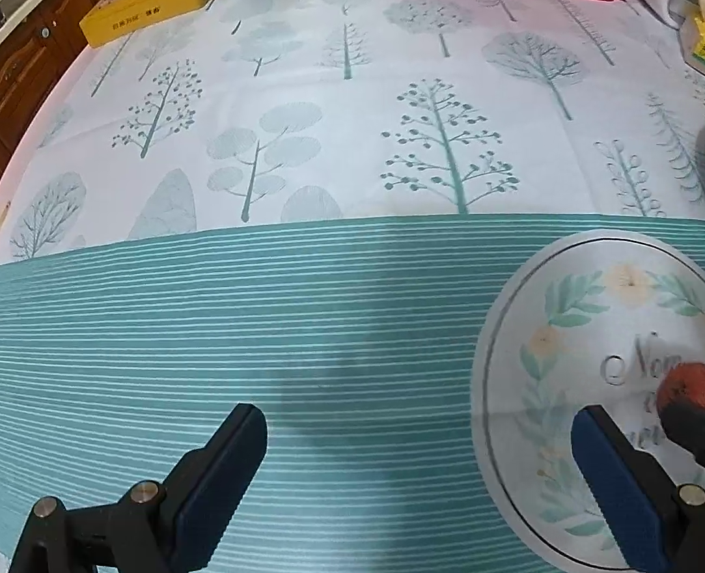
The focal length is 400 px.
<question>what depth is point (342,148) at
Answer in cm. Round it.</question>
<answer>Approx. 24 centimetres.</answer>
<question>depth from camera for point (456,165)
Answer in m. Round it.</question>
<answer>Approx. 0.23 metres.</answer>
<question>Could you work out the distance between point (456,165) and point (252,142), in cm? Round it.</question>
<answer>Approx. 14 centimetres.</answer>
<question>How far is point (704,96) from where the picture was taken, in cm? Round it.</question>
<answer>Approx. 26 centimetres.</answer>
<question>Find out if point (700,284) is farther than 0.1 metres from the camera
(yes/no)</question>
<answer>Yes.</answer>
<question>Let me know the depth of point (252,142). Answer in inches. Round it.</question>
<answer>Approx. 10 inches.</answer>
